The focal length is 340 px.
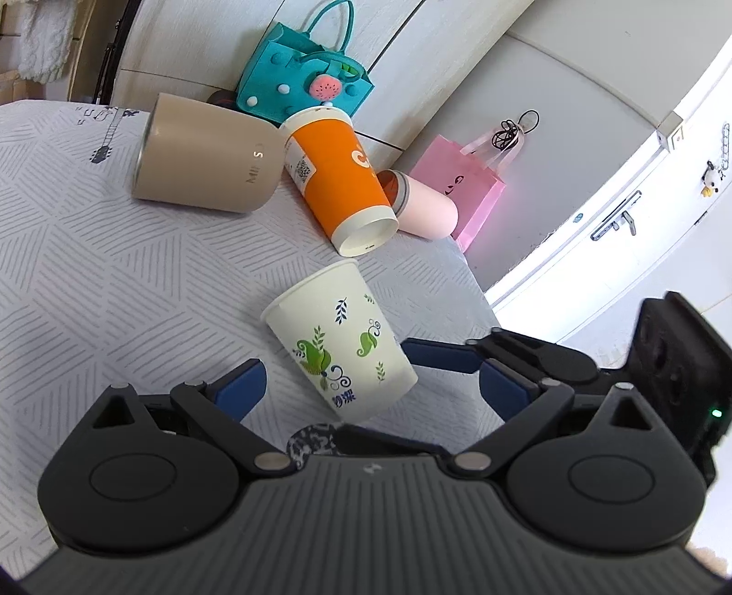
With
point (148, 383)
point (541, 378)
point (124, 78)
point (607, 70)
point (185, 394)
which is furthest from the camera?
point (607, 70)

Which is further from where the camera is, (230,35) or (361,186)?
(230,35)

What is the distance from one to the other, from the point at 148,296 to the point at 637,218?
1205 mm

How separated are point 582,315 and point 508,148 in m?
0.73

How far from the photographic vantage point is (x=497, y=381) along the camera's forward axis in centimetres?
13.0

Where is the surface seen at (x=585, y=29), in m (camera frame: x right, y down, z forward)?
(0.699, -0.818, 0.701)

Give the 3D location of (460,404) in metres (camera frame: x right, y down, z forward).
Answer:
(0.079, 0.106, 0.277)

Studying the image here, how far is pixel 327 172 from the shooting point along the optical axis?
284mm

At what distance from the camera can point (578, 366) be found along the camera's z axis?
6.98 inches

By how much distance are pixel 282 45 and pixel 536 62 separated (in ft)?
2.71

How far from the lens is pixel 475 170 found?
0.94 metres

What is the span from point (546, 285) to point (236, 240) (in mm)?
1030

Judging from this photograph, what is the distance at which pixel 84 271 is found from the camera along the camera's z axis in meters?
0.15

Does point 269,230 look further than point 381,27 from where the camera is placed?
No

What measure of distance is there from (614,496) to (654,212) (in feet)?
4.04

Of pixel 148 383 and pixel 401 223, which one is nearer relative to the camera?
pixel 148 383

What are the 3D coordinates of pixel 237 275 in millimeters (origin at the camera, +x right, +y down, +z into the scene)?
(-91, -5, 222)

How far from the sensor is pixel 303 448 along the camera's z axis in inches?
6.82

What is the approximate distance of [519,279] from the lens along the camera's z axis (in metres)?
0.95

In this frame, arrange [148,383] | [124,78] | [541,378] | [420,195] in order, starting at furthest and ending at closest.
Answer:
[124,78] > [420,195] > [541,378] > [148,383]

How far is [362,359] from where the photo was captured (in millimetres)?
174

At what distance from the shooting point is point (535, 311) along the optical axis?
1114 millimetres

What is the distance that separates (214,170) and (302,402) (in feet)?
0.52
